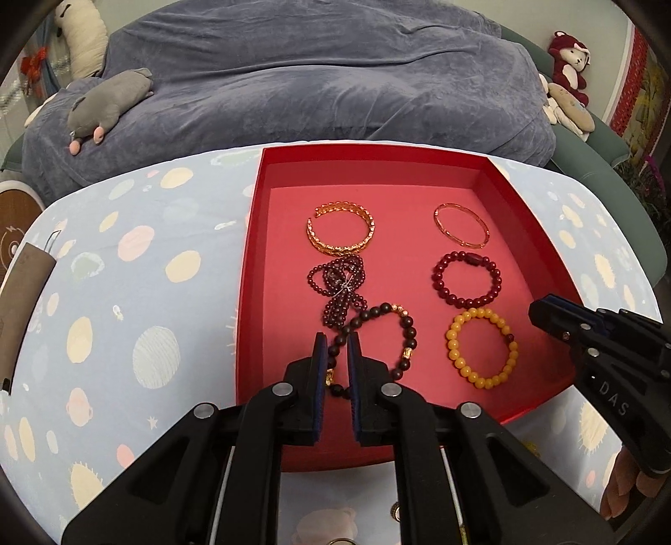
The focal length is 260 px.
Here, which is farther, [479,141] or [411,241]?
[479,141]

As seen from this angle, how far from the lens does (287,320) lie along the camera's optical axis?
17.0 centimetres

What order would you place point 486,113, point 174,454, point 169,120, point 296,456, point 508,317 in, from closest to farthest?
point 174,454
point 296,456
point 508,317
point 169,120
point 486,113

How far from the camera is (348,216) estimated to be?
0.754 ft

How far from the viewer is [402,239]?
21.8 centimetres

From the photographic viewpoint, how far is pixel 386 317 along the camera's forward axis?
0.176 m

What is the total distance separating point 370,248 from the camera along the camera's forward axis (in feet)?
0.690

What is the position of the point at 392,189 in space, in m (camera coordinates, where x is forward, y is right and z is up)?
(0.255, 0.059, 0.086)

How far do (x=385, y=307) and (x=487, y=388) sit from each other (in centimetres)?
9.6

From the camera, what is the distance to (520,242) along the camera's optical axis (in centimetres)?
20.2

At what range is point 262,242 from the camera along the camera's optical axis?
18.9 centimetres

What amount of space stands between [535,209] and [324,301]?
1.043ft

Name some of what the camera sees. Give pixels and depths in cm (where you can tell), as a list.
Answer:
- red bead bracelet [468,275]
- red tray [514,216]: 20.7 cm
- tangled garnet strand [340,285]
- dark bead bracelet [409,331]

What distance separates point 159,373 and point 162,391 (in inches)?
0.54

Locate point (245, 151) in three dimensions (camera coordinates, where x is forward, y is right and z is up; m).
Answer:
(0.295, -0.117, 0.156)

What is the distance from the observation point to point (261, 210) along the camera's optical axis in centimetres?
19.6

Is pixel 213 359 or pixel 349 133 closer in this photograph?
pixel 213 359

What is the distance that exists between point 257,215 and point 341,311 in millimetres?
90
